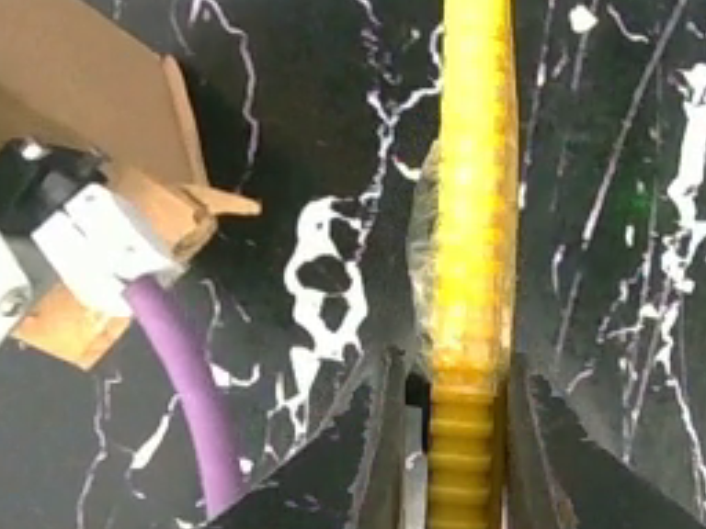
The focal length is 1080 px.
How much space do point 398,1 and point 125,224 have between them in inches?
4.92

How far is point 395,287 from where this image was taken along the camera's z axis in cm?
29.0

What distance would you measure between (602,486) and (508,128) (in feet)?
0.187

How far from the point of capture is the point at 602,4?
26.9 centimetres

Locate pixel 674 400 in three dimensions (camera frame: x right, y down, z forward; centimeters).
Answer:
(7.8, 3.3, 25.5)

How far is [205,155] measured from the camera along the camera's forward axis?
1.049ft

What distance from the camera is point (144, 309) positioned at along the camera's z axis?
7.95 inches

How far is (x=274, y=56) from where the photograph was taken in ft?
1.024

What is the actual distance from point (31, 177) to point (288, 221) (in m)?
0.113

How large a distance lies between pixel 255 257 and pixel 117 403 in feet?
0.206

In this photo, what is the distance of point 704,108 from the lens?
25.6 cm

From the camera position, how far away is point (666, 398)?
0.841ft

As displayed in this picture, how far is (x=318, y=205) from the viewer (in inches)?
11.91

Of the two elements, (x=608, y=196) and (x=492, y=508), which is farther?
(x=608, y=196)

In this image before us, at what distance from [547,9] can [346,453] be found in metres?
0.196

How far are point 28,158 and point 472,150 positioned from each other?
100 millimetres

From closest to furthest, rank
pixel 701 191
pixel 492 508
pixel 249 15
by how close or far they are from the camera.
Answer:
pixel 492 508, pixel 701 191, pixel 249 15

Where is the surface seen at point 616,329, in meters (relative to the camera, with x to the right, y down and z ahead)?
(0.065, 0.016, 0.263)

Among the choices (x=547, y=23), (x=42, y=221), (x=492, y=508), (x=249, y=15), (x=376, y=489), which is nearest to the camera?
(x=376, y=489)

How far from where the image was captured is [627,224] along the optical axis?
26.3 cm

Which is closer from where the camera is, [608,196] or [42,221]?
[42,221]

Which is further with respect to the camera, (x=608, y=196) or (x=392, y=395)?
(x=608, y=196)

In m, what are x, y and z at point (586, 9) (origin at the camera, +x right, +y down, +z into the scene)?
(0.060, -0.065, 0.271)
